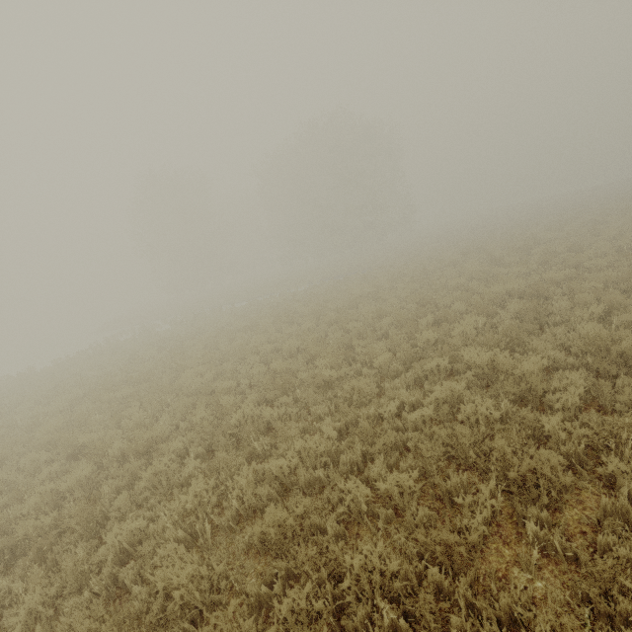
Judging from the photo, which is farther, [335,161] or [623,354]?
[335,161]

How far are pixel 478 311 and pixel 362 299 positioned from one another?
6594mm

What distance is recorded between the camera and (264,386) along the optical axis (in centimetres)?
838

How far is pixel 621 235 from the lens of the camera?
1416 cm

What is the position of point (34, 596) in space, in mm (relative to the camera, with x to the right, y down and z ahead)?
(-3621, 3608, 4059)

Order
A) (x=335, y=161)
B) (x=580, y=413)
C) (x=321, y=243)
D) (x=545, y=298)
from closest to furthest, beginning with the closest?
(x=580, y=413)
(x=545, y=298)
(x=335, y=161)
(x=321, y=243)

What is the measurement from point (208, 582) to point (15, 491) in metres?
5.41

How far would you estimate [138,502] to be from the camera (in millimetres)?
5777

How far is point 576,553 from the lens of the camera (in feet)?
10.4

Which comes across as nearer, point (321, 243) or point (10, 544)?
point (10, 544)

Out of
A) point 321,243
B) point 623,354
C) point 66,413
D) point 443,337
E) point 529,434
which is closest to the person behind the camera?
point 529,434

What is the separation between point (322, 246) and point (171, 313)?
2102cm

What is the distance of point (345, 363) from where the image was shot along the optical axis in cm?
871

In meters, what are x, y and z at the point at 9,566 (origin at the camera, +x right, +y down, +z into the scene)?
(-5.01, 4.09, 5.16)

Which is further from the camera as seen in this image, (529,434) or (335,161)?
(335,161)

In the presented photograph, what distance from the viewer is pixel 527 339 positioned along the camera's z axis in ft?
24.4

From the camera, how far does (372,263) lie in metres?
29.0

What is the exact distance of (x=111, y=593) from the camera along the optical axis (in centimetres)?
413

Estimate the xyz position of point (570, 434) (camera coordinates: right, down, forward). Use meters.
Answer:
(3.83, 1.78, 4.76)

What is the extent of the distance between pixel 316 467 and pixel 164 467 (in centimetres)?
284

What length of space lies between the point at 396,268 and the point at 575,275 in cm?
1269
